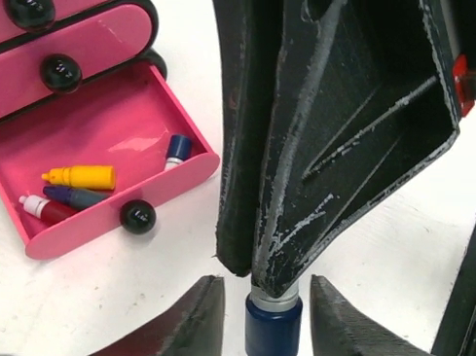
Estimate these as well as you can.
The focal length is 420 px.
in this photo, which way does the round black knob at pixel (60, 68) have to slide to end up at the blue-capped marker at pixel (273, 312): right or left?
right
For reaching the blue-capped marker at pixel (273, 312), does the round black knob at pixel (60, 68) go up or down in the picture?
down
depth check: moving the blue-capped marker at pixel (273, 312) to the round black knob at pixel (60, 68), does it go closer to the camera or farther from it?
farther
